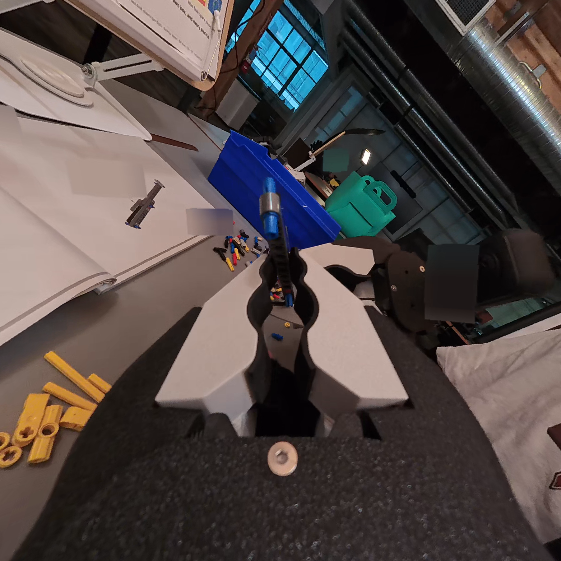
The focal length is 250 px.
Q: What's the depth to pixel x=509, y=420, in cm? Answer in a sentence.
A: Relative to the camera, pixel x=509, y=420 sits at a depth of 26.6 centimetres.
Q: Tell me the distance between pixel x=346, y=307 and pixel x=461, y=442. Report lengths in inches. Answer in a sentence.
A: Taking depth into account, pixel x=346, y=307 and pixel x=461, y=442 are 2.0 inches apart.
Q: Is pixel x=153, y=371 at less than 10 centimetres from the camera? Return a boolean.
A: True
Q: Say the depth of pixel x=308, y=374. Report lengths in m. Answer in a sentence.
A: In this image, the depth of pixel x=308, y=374 is roughly 0.071 metres.
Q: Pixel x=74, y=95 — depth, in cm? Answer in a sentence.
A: The camera sees pixel x=74, y=95 at a depth of 34.8 centimetres.
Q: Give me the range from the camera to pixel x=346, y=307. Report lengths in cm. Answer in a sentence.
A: From where the picture was taken, pixel x=346, y=307 is about 9.4 centimetres away.
